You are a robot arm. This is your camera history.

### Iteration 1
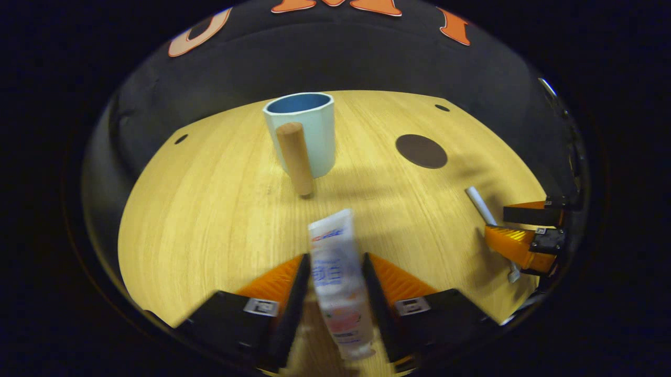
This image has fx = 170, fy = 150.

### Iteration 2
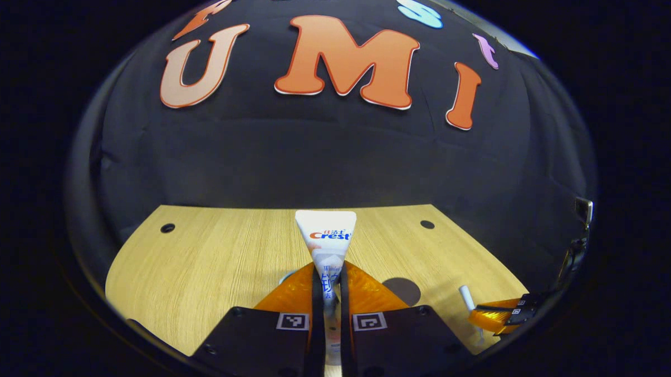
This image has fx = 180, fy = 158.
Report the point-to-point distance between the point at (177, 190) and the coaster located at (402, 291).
773 mm

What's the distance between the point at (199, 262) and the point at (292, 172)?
389 mm

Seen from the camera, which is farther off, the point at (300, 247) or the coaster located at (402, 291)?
The point at (300, 247)

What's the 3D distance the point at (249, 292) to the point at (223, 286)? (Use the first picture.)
127 mm

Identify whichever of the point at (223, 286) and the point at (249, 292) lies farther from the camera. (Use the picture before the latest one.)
The point at (223, 286)

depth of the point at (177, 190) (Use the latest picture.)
449 mm

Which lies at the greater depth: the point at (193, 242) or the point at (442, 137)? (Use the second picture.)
The point at (442, 137)

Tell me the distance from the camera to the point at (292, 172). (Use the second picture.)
506 mm

